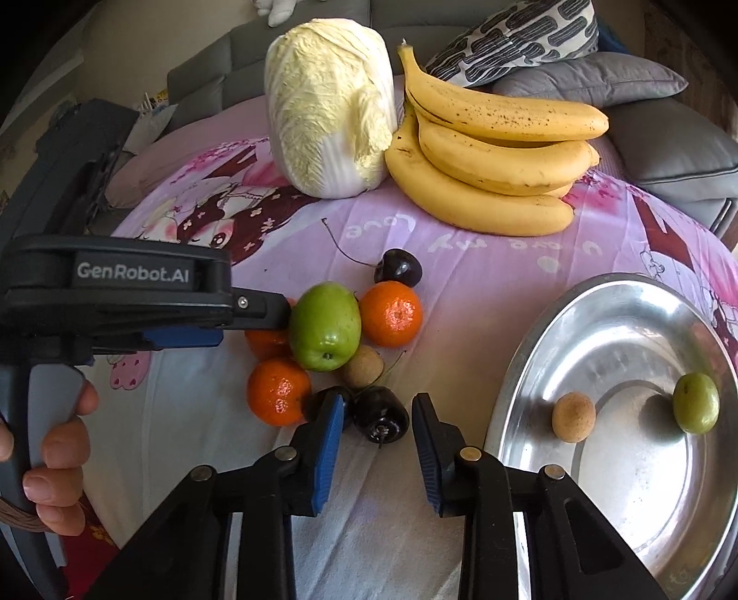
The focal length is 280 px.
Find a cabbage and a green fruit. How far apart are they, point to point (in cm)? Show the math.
Cabbage: pixel (329, 90), depth ≈ 14.0 cm
Green fruit: pixel (326, 319), depth ≈ 12.8 cm
Offset in the image plane ≈ 15.6 cm
Depth offset = 14.0 - 12.8 = 1.2 cm
Distance = √(offset in the image plane² + depth offset²) = √(15.6² + 1.2²) = 15.6 cm
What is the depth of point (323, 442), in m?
0.086
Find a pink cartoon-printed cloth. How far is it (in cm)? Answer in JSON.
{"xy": [377, 540], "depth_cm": 10.9}
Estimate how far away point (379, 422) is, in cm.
12.6
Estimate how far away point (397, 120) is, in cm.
20.0
